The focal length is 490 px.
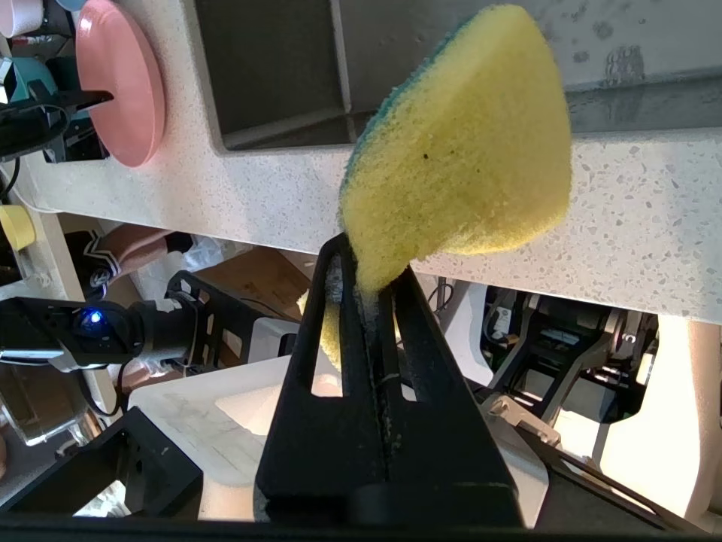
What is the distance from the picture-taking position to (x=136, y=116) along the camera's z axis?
2.006 ft

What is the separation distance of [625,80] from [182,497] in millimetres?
477

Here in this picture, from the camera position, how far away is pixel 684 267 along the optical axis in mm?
277

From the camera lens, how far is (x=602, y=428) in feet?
3.52

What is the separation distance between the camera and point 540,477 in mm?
393

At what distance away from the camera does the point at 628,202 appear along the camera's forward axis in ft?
0.93

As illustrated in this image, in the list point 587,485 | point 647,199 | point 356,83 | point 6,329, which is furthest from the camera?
point 356,83

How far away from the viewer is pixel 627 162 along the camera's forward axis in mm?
278

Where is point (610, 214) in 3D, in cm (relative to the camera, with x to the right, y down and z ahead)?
(14.2, -3.2, 29.2)

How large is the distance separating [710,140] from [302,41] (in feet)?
1.59

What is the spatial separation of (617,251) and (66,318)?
1.858 ft

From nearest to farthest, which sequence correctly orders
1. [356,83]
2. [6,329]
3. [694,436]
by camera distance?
[6,329], [356,83], [694,436]

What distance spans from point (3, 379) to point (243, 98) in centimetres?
111.1

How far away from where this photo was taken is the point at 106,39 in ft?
1.98

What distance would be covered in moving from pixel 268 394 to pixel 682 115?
35.0 cm

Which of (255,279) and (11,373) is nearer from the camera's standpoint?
(11,373)

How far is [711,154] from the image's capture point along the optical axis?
0.833ft

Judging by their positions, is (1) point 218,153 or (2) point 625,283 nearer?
(2) point 625,283

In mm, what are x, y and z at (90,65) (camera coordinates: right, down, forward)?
(-377, -286, 640)

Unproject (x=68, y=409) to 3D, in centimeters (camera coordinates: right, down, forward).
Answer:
(-83.1, 39.4, 129.6)

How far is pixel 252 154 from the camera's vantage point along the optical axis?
19.30 inches

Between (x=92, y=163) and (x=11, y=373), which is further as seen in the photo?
(x=11, y=373)

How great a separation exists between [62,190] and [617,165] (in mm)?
982
